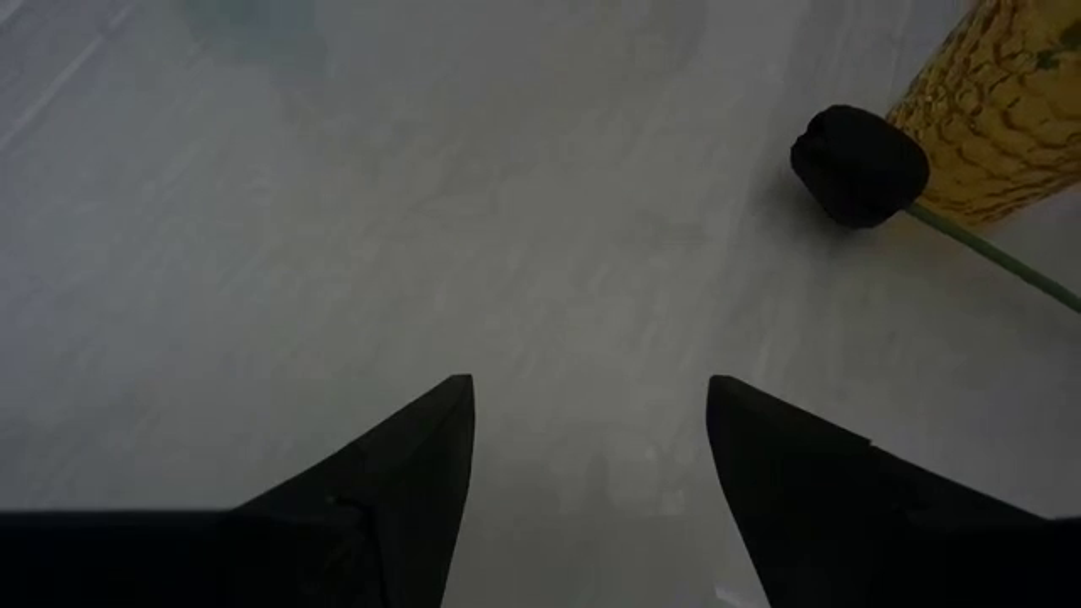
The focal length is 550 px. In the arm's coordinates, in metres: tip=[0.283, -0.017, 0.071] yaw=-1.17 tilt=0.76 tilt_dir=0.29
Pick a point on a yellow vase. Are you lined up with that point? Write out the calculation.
Yellow vase: pixel (1007, 120)
Where the gripper would land if lowered straight down: (552, 459)
Offset right in the picture: about 0.131 m
Offset up in the picture: about 0.092 m
Picture right, in the arm's axes = (cos(yaw), sin(yaw)) = (cos(-1.17), sin(-1.17)) = (0.390, -0.921)
Picture up, in the arm's axes = (-sin(yaw), cos(yaw)) = (0.921, 0.390)
Move = offset right * picture right + offset up * picture up = 0.131 * (0.390, -0.921) + 0.092 * (0.921, 0.390) = (0.136, -0.085) m
Target = tip + move = (0.283, -0.017) + (0.136, -0.085) = (0.419, -0.102) m
Distance to move = sqrt(0.136^2 + (-0.085)^2) = 0.160 m
Lined up (within 0.02 m)? 0.160 >= 0.02, so no
